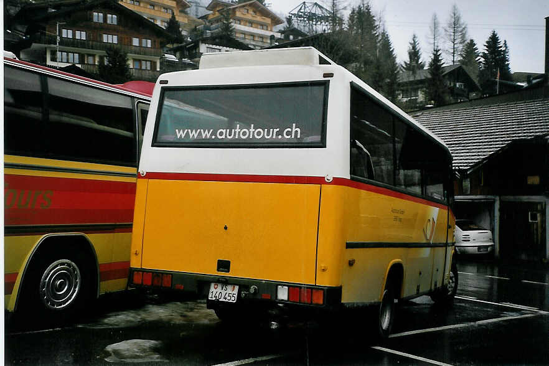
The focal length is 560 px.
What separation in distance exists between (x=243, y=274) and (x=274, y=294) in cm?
42

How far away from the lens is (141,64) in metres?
19.4

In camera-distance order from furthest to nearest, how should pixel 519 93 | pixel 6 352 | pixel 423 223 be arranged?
pixel 519 93 > pixel 423 223 > pixel 6 352

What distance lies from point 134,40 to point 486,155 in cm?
1535

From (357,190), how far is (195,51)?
21402mm

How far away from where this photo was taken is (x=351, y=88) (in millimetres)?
6320

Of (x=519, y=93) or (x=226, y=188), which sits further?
(x=519, y=93)

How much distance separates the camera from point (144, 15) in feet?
58.9

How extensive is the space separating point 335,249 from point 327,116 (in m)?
1.43

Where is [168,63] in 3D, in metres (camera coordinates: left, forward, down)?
(4.34, 23.16, -4.90)

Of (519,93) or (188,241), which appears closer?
(188,241)

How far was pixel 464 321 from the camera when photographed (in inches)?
364

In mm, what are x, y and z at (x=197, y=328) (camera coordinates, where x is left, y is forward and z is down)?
(1031, 7500, 1934)

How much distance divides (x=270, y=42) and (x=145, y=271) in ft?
58.3

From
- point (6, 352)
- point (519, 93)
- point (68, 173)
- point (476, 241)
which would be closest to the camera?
point (6, 352)

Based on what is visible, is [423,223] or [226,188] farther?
[423,223]

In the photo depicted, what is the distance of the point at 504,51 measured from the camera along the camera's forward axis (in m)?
19.0

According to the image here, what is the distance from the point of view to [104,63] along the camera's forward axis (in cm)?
1880

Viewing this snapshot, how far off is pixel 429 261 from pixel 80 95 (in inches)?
240

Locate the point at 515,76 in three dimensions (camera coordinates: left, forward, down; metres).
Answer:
(-13.84, 32.34, -6.09)

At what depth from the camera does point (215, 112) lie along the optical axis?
21.6 ft

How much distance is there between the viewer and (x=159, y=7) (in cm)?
1733

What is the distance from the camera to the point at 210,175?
6.38 meters
